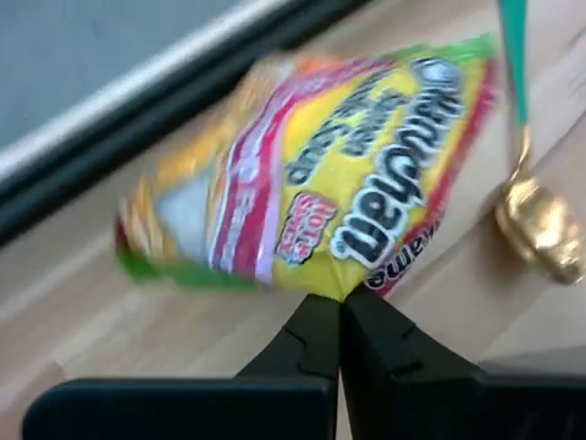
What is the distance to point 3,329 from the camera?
18.1 cm

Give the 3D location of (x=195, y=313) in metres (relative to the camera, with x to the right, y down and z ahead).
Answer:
(-0.046, 0.045, 0.189)

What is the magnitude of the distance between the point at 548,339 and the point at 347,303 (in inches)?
6.63

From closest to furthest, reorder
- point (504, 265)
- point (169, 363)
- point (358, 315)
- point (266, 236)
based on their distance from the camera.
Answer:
1. point (358, 315)
2. point (266, 236)
3. point (169, 363)
4. point (504, 265)

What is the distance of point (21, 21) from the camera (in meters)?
0.212

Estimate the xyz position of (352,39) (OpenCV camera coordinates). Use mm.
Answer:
(34, -103, 227)

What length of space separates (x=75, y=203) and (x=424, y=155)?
17.0cm

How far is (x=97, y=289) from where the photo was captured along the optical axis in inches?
7.40

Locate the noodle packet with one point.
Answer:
(307, 183)

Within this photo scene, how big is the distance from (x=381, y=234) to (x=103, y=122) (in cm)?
15.7

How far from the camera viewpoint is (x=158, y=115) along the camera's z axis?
0.635ft

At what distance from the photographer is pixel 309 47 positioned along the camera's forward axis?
8.80 inches

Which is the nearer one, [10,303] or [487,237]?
[10,303]

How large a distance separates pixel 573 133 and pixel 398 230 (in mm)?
194

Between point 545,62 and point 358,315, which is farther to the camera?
point 545,62

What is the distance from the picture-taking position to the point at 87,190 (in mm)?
198

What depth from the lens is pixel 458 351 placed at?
0.637 ft

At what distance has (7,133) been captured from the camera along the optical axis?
197 millimetres
